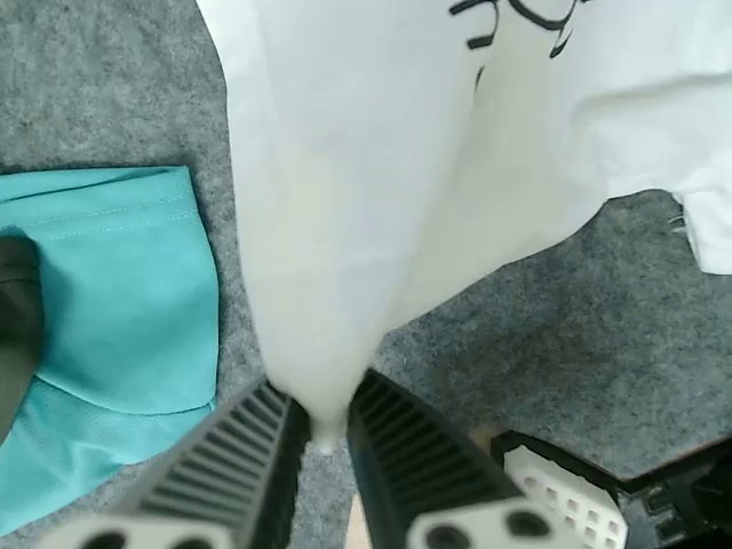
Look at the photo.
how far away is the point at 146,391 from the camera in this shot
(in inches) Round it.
roughly 8 inches
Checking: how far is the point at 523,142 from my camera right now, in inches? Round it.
roughly 7 inches
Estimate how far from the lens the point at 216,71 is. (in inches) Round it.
roughly 7 inches
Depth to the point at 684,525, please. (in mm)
roughly 241 millimetres
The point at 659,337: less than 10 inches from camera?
yep
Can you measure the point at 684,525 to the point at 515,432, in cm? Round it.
roughly 10 centimetres
